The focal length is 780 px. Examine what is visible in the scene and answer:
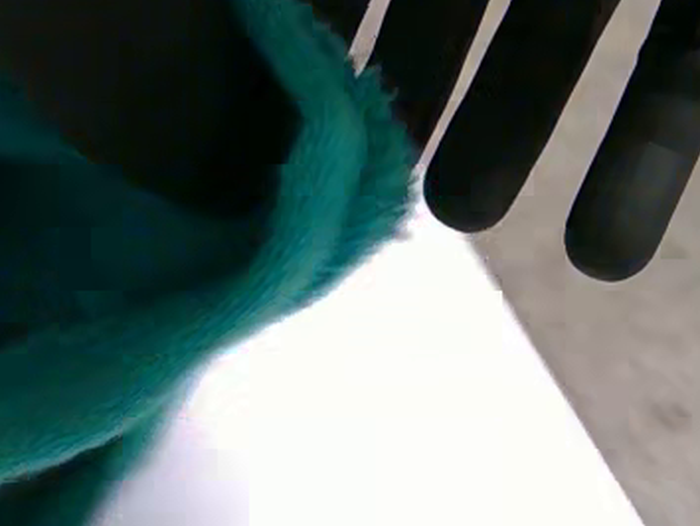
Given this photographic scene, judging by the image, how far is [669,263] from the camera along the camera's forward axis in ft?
2.175

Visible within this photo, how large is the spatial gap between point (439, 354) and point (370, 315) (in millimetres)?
72

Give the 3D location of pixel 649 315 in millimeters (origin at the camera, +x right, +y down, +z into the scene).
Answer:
(260, 45, 669)

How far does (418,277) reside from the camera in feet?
2.077

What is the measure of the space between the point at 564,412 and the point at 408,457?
9.12 inches

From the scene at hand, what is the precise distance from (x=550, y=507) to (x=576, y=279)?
0.706 ft

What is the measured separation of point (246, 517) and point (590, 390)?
0.405m

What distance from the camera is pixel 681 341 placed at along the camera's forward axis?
0.655 metres

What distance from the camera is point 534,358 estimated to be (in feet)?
2.274

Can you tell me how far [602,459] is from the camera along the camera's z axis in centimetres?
67.7

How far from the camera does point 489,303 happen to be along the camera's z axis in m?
0.693

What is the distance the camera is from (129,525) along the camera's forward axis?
1.139 feet

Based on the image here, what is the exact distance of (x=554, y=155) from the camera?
719 mm

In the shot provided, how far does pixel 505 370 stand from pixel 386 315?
0.453 ft

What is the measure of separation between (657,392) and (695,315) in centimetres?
7.3

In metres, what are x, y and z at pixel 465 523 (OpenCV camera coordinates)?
(0.075, 0.167, 0.500)

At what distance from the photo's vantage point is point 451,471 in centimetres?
52.2

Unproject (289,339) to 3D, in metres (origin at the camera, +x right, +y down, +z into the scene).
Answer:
(-0.037, 0.047, 0.484)
